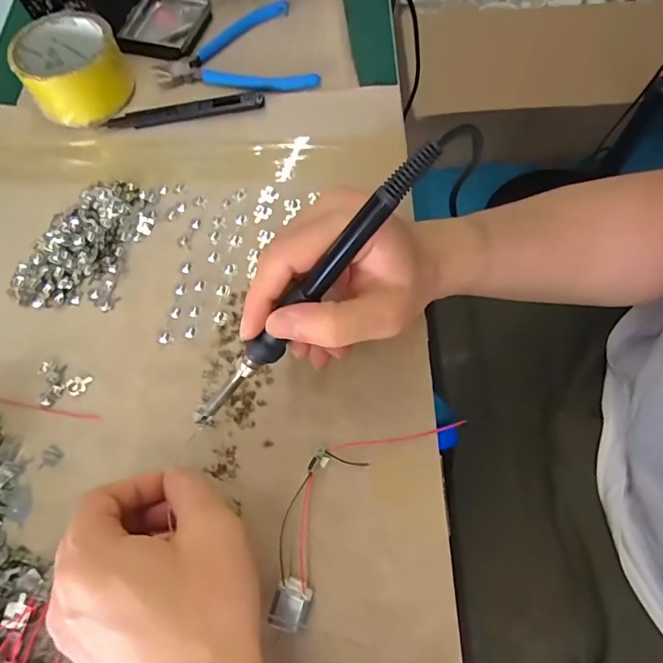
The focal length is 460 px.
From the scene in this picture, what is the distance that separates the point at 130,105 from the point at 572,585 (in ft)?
1.810

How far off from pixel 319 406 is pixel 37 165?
31.9 cm

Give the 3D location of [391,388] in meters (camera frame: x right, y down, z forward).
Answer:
(0.039, 0.037, 0.304)

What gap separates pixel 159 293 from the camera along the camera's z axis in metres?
0.339

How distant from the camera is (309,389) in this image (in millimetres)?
305

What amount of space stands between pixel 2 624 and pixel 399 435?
24.5cm

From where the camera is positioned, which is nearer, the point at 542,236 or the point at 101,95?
the point at 542,236

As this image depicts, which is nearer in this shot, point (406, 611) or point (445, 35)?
point (406, 611)

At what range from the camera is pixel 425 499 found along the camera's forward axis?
0.278 meters

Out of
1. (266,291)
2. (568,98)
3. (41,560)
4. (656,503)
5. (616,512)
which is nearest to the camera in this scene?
(266,291)

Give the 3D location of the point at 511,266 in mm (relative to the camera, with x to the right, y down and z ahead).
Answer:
(119, -43, 310)

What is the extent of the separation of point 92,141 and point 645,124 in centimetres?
95.7

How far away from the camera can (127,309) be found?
335mm

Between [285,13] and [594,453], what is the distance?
0.504 metres

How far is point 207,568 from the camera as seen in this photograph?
0.200m

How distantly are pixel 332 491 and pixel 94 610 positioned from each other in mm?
136

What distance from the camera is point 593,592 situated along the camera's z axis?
0.369 metres

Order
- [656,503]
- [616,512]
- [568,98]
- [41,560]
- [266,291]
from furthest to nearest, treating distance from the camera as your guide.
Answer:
[568,98]
[616,512]
[656,503]
[41,560]
[266,291]

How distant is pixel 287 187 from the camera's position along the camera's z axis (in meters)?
0.369

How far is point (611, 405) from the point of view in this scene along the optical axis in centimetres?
41.8

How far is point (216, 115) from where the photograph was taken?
0.396 meters

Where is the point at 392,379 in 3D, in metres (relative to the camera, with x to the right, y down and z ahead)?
(0.039, 0.031, 0.306)

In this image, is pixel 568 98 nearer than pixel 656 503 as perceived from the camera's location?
No
